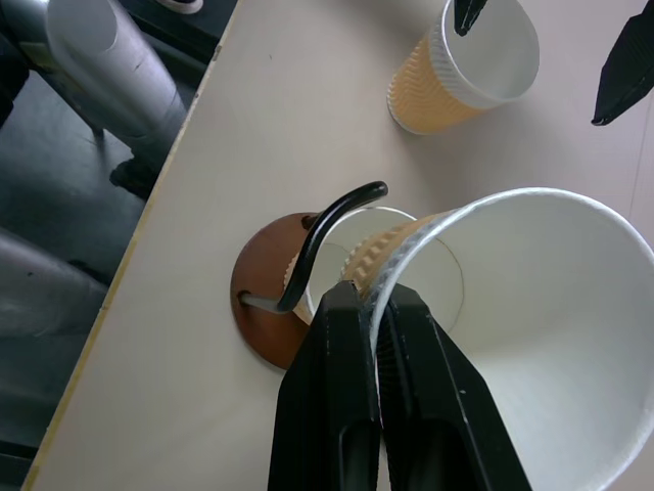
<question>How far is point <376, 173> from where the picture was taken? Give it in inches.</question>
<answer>Approximately 11.8 inches</answer>
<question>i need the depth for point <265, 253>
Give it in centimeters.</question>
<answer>Approximately 25.9 centimeters</answer>
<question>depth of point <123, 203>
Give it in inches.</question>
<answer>Approximately 35.4 inches</answer>
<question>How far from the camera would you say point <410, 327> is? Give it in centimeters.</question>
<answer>Approximately 7.0 centimeters</answer>
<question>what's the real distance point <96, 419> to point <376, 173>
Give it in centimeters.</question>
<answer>Approximately 23.9 centimeters</answer>
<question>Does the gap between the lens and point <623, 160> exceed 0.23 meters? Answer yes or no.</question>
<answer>Yes</answer>
